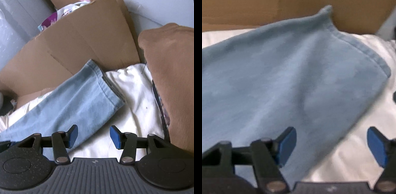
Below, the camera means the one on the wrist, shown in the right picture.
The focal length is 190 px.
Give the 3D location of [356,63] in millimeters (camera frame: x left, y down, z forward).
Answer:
(-95, -55, 303)

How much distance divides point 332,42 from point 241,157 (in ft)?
0.888

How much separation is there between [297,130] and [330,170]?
62 mm

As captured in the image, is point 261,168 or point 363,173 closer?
point 261,168

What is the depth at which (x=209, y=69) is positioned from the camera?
0.792ft

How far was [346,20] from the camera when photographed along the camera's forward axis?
1.203 feet

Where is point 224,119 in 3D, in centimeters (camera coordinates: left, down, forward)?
(9.0, 2.7, 21.4)

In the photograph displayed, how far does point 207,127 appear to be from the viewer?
0.203 meters

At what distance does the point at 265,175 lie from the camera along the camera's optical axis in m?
0.071

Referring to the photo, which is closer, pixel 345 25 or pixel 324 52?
pixel 324 52

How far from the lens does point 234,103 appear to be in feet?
0.746

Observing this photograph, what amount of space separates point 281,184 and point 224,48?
24.2 cm

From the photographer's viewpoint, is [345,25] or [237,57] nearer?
[237,57]

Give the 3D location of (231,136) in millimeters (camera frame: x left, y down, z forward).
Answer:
(78, 45, 205)

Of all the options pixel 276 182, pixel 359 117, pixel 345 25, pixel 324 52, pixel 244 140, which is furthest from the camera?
pixel 345 25

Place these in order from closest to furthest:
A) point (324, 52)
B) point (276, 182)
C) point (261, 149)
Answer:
point (276, 182) → point (261, 149) → point (324, 52)

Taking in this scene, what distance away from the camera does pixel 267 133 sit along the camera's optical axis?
216 millimetres

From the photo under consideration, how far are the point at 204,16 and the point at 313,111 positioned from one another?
0.288 meters

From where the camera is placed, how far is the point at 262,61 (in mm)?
269

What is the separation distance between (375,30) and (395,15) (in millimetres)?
63

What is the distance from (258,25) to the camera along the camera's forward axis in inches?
14.19

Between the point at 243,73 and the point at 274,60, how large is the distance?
0.163 feet

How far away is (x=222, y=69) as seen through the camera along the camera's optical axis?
24.7 cm
